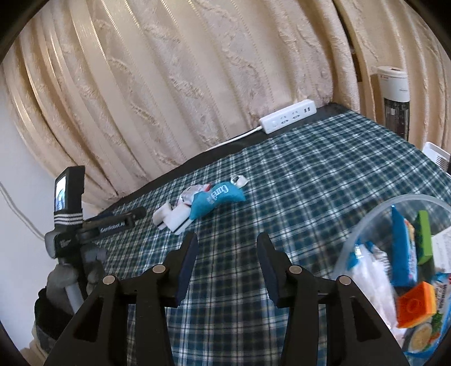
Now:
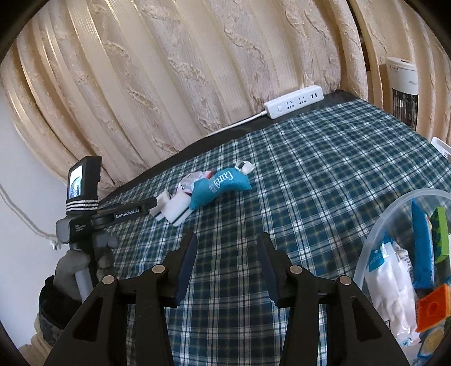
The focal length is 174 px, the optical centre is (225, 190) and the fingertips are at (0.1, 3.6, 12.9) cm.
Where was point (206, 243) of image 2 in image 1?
[204, 250]
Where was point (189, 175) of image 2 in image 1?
[189, 188]
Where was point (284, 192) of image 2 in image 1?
[275, 203]
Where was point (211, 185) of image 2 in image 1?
[208, 197]
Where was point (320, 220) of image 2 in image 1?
[306, 227]
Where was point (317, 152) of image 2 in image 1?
[307, 165]
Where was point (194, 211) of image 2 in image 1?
[193, 221]
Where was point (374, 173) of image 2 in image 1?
[359, 182]
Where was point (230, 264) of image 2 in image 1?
[226, 267]
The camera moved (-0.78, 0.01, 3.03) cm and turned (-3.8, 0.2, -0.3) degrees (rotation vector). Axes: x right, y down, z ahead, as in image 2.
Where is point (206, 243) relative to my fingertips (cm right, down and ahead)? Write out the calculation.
Same point in image 1: (204, 250)
Lens distortion: small
With the camera's turn undone = (204, 250) rotated by (3.8, -0.2, 0.3) degrees = (204, 237)
Shift in y = 237 - 243 = -6 px, too small to triangulate
Depth ~ 25.1 cm
Right of the camera ~ -2.9 cm
Down from the camera ~ 7.9 cm
From the fingertips = (right, down, depth) - fingertips = (-2.9, 7.9, 25.1) - (0.1, 3.6, 12.9) = (-3.0, 4.3, 12.2) cm
Between the fingers? no
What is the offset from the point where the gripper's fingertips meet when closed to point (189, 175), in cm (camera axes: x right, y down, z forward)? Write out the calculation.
Same point in image 1: (189, 188)
Lens distortion: small
With the camera's turn undone = (189, 188) rotated by (3.8, -0.2, 0.3) degrees = (188, 176)
Shift in x = 188 - 189 = -1 px, too small to triangulate
Depth ~ 37.0 cm
Right of the camera ~ -7.9 cm
Down from the camera ~ -3.4 cm
From the fingertips = (right, down, depth) - fingertips = (-7.9, -3.4, 37.0) - (0.1, 3.6, 12.9) = (-8.0, -7.0, 24.1) cm
Between the fingers? no
